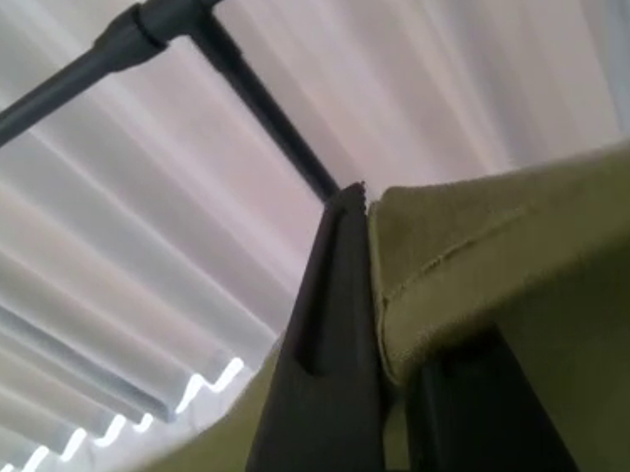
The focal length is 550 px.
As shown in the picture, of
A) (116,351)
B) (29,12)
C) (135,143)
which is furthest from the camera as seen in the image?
(116,351)

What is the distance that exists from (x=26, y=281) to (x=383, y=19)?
101.4 cm

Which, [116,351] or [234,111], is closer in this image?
[234,111]

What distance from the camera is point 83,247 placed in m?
1.24

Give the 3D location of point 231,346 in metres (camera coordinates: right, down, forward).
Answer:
(-0.233, 0.307, 1.526)

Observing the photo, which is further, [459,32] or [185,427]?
[185,427]

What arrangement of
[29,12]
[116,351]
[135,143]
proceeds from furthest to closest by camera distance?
[116,351] → [135,143] → [29,12]

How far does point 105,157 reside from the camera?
1.09 meters

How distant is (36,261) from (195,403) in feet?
2.17

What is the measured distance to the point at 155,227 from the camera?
1224 millimetres

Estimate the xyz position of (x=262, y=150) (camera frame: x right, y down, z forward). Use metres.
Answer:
(-0.104, -0.173, 1.097)

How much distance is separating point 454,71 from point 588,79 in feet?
0.90

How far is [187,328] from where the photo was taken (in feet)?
4.81

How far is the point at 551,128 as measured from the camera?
1109 mm

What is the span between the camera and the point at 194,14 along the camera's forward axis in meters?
0.37

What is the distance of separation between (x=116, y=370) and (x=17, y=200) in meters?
0.63

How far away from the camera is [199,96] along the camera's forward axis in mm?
1005

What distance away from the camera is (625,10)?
0.40 meters

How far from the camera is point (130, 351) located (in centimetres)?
151.8

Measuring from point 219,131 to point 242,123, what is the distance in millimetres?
53

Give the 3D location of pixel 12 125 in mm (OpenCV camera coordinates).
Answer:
(-236, -87, 426)

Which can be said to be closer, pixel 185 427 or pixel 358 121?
pixel 358 121

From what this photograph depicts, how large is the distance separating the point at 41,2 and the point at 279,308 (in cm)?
88.1
